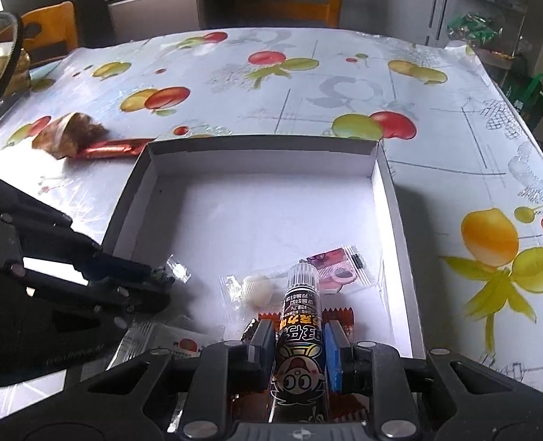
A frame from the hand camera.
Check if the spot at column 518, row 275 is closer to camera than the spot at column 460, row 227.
Yep
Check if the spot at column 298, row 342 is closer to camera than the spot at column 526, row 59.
Yep
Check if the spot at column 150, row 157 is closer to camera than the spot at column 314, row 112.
Yep
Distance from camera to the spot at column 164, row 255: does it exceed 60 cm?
Nope
